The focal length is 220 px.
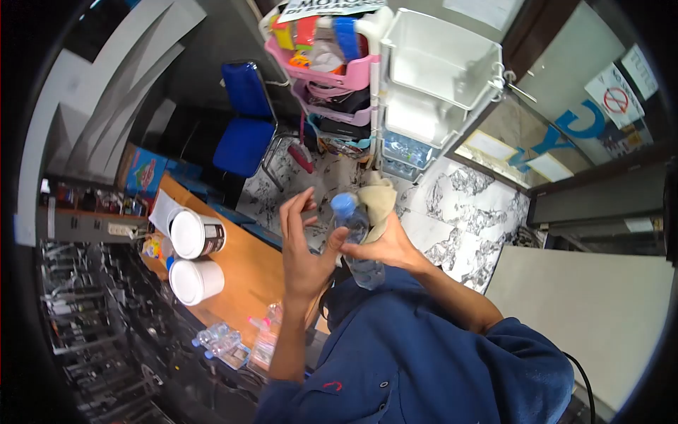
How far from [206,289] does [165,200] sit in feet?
2.311

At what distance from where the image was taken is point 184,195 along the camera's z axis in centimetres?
99.8

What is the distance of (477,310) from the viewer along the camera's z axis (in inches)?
13.30

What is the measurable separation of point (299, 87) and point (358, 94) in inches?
11.02

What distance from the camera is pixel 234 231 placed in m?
0.874

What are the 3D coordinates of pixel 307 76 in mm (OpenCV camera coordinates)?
(-151, -501, 671)

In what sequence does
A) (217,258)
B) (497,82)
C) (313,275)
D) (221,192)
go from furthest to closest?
(221,192) → (217,258) → (497,82) → (313,275)

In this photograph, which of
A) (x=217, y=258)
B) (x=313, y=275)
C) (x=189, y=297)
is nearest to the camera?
(x=313, y=275)

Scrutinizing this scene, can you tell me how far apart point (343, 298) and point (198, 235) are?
0.618 metres

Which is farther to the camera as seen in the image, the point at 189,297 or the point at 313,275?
the point at 189,297

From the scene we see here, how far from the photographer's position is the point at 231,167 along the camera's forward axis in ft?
4.418

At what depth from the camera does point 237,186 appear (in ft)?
6.118

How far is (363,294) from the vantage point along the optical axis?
514mm

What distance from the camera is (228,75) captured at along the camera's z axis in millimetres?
1082

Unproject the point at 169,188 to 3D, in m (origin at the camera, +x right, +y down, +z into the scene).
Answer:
(-1.133, -0.162, 1.021)

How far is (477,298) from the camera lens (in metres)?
0.347

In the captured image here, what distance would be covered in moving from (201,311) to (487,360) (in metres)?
1.272

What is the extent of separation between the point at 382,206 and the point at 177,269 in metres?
0.957

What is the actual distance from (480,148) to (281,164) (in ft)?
5.150

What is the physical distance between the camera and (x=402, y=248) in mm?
344

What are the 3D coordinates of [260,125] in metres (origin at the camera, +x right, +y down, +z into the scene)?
(-0.630, -0.630, 1.369)

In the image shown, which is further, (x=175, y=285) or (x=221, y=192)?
(x=221, y=192)
